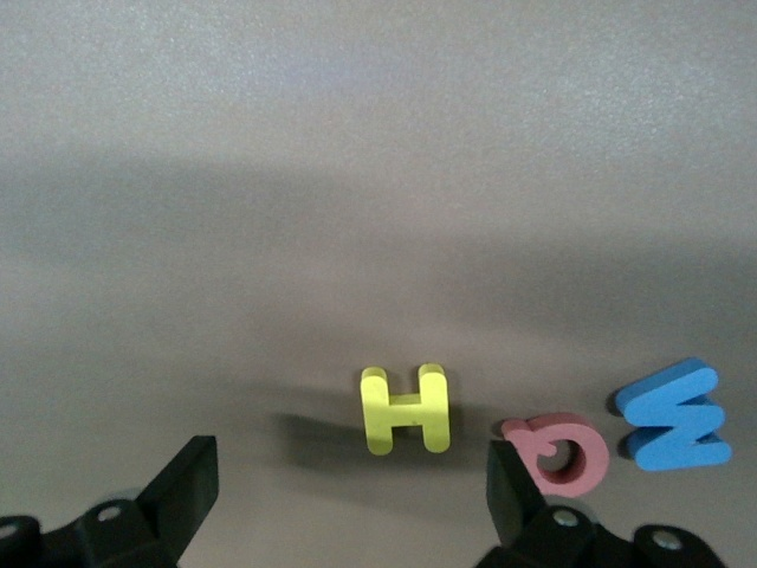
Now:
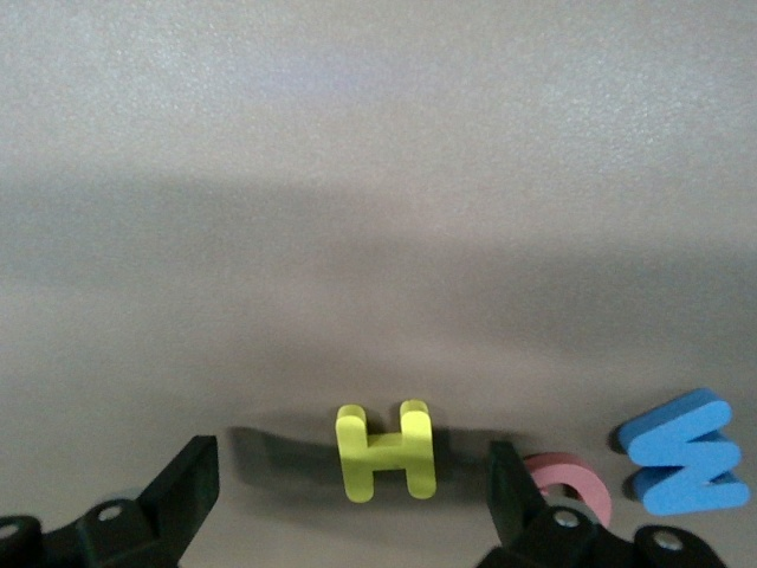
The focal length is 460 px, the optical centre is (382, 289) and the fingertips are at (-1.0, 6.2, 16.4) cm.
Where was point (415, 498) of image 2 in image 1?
[431, 452]
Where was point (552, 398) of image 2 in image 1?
[557, 364]
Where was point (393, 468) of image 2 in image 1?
[411, 424]
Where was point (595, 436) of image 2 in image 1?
[595, 399]
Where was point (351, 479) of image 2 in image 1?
[373, 435]
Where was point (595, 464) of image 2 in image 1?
[595, 424]
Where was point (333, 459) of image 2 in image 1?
[357, 416]
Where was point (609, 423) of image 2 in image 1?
[608, 387]
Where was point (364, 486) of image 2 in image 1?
[385, 441]
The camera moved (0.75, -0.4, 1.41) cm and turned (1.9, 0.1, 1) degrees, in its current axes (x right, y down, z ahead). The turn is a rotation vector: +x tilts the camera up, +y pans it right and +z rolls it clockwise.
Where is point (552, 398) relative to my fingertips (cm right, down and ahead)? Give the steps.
In image 1: (557, 364)
Lens distortion: small
Corrected for the turn = (557, 364) rotated by (-1.9, -0.1, -1) degrees = (559, 377)
Disparity in y = 377 − 398 = -21 px
Pixels from centre = 377 − 289 = 88 px
Depth = (focal length × move down − pixels from centre × move ahead) / disparity = (460 × (-0.4) − 88 × 1.41) / (-21) = (-184 − 124.08) / (-21) = -308.08 / (-21) = 14.7 cm
Right of the camera = (x − centre x) × depth / focal length = (552 − 382) × 14.7 / 460 = 5.4 cm
Down from the camera = (y − centre y) × depth / focal length = (398 − 289) × 14.7 / 460 = 3.5 cm
From the fingertips = (right, down, depth) − fingertips = (5.4, 3.5, 14.7) − (-1.0, 6.2, 16.4) = (6.4, -2.7, -1.7) cm
Would closing now pinch that exact spot? no
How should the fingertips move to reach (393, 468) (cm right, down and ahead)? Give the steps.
In image 1: (411, 424)
Lens distortion: small
Corrected for the turn = (411, 424) rotated by (-1.9, -0.1, -1) degrees = (413, 440)
Disparity in y = 440 − 468 = -28 px
Pixels from centre = 440 − 289 = 151 px
Depth = (focal length × move down − pixels from centre × move ahead) / disparity = (460 × (-0.4) − 151 × 1.41) / (-28) = (-184 − 212.91) / (-28) = -396.91 / (-28) = 14.2 cm
Right of the camera = (x − centre x) × depth / focal length = (393 − 382) × 14.2 / 460 = 0.3 cm
Down from the camera = (y − centre y) × depth / focal length = (468 − 289) × 14.2 / 460 = 5.5 cm
From the fingertips = (right, down, depth) − fingertips = (0.3, 5.5, 14.2) − (-1.0, 6.2, 16.4) = (1.3, -0.7, -2.2) cm
Would closing now pinch that exact spot? yes
